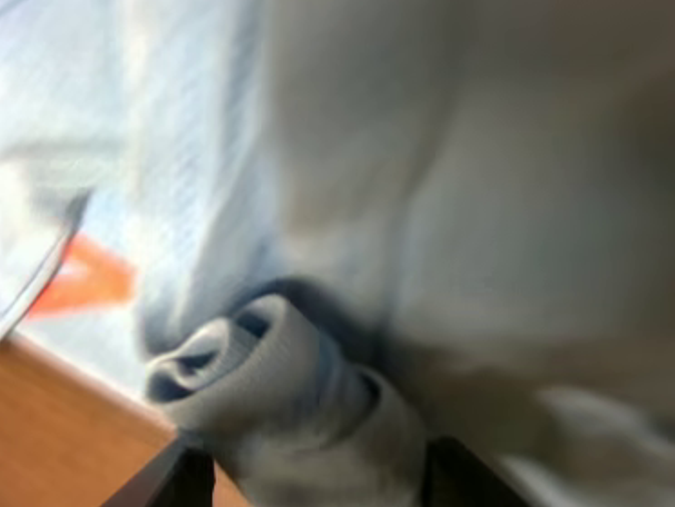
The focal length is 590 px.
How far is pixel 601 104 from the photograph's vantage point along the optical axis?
0.266 ft

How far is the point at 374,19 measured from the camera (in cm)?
8.1

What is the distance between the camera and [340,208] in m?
0.095

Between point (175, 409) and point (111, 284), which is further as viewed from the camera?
point (111, 284)

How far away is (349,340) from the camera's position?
10.5 cm

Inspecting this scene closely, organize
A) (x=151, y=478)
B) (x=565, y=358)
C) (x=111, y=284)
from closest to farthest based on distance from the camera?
(x=151, y=478)
(x=565, y=358)
(x=111, y=284)

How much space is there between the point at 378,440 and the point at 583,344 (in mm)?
36

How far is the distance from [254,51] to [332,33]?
0.037 feet

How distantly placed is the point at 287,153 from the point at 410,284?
0.030m

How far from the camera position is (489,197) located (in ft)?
0.297

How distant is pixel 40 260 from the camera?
0.411ft

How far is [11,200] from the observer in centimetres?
12.0

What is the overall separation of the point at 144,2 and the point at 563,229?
0.226ft

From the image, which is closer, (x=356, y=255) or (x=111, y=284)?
(x=356, y=255)

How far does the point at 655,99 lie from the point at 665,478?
0.202 feet

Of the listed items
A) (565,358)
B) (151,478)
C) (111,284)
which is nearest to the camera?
(151,478)

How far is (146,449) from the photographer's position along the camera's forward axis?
14.7cm

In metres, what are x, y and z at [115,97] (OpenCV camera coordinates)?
(-0.035, -0.025, 0.092)

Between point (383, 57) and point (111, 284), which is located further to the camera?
point (111, 284)

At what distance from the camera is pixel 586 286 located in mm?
90

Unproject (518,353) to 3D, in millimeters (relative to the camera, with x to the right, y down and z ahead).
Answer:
(29, 16, 97)

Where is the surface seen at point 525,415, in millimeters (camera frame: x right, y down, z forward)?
(32, 28, 103)
